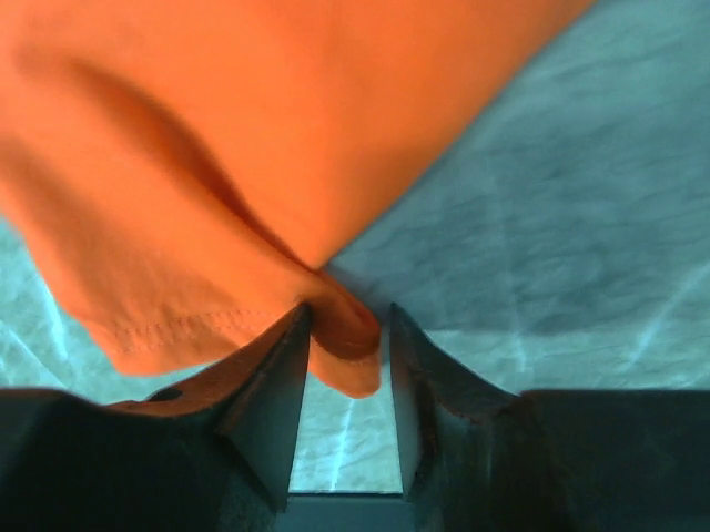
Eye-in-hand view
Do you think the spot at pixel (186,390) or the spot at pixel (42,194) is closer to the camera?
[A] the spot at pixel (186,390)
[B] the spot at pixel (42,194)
[A] the spot at pixel (186,390)
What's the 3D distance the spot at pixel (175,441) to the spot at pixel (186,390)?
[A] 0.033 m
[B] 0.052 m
[A] 0.033 m
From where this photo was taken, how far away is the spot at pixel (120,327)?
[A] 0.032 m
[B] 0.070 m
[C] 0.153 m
[C] 0.153 m
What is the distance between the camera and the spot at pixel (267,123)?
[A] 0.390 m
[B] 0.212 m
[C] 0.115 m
[C] 0.115 m
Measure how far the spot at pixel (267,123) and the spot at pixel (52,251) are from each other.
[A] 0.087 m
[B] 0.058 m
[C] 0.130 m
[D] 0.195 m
[A] 0.087 m
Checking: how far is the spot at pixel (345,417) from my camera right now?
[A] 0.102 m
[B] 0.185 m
[B] 0.185 m
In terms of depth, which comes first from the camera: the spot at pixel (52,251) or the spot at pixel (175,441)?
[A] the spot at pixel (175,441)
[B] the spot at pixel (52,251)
[A] the spot at pixel (175,441)
